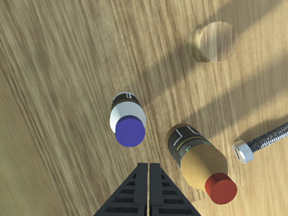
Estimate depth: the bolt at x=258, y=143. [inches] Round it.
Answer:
13
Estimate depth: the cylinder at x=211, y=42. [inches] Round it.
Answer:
10
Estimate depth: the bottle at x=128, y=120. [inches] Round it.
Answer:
8
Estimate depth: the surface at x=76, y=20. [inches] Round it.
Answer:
11
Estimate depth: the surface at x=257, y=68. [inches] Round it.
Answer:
13
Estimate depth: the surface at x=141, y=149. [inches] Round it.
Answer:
13
